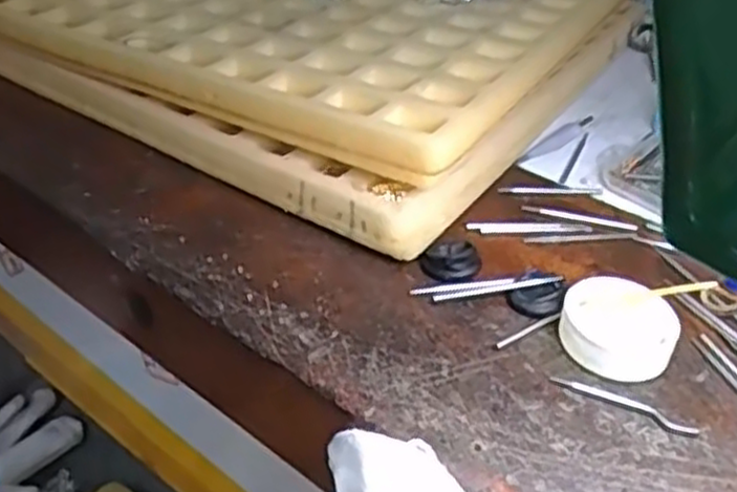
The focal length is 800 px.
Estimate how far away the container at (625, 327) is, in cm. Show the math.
Endpoints: (558, 329), (680, 329)
Actual size ≈ 3.7 cm
Size in pixels = 680 - 558 = 122 px
Distance from the camera = focal length · actual size / size in pixels = 800 · 3.7 / 122 = 24.3 cm
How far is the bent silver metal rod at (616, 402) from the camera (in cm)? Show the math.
Endpoints: (554, 376), (698, 436)
Actual size ≈ 4.4 cm
Size in pixels = √((698 - 554)² + (436 - 376)²) = 156 px
Distance from the camera = focal length · actual size / size in pixels = 800 · 4.4 / 156 = 22.6 cm
